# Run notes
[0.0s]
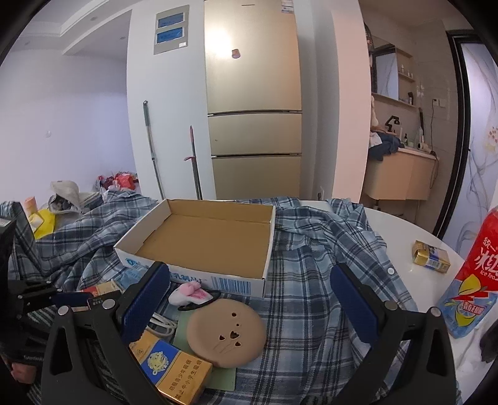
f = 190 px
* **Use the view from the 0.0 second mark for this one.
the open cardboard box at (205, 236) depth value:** 0.34 m.
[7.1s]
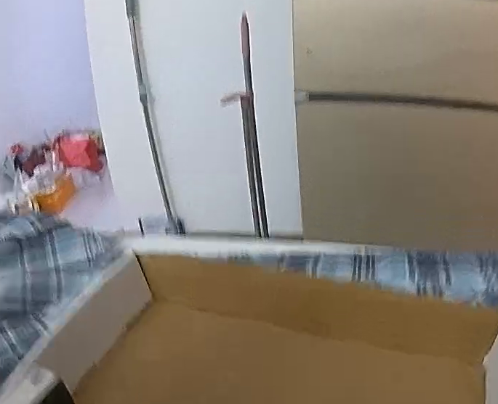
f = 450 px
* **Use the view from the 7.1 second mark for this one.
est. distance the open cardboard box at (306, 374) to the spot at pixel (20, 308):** 0.24 m.
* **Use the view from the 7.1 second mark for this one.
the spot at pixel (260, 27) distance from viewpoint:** 1.40 m.
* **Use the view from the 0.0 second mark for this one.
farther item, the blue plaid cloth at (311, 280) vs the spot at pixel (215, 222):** The spot at pixel (215, 222).
